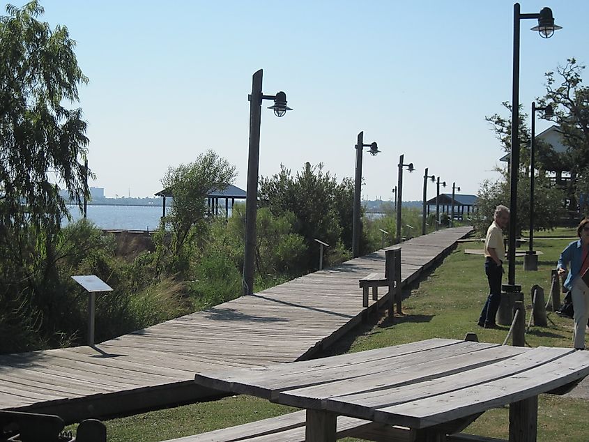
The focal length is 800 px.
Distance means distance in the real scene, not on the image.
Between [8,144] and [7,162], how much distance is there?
0.27m

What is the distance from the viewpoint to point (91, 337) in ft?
30.6

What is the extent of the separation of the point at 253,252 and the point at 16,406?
9.48 metres

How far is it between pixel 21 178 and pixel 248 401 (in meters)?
6.53

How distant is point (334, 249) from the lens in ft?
92.7

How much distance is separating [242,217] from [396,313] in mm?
11454

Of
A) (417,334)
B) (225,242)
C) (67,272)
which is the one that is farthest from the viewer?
(225,242)

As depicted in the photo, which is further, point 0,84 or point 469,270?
point 469,270

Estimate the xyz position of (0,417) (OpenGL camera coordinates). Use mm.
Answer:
(-1366, -911, -3713)

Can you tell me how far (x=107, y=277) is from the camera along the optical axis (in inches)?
598

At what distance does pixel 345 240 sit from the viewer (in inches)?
1283

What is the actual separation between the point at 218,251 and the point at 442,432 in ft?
58.4

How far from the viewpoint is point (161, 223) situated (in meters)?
22.3

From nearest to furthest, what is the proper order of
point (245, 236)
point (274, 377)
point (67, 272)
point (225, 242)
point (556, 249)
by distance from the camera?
point (274, 377) → point (67, 272) → point (245, 236) → point (225, 242) → point (556, 249)

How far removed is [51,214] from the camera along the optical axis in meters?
12.8

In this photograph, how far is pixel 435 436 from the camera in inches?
183

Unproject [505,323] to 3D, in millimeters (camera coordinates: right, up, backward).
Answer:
(3119, -1519, -11812)

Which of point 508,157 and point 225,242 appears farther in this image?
point 508,157

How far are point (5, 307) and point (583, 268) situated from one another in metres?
7.60

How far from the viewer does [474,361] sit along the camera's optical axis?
4742mm

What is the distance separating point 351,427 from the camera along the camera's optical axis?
4793 millimetres

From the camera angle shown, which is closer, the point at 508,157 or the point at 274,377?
the point at 274,377

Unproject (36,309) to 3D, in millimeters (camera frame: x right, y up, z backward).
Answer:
(-3731, -1276, -11570)
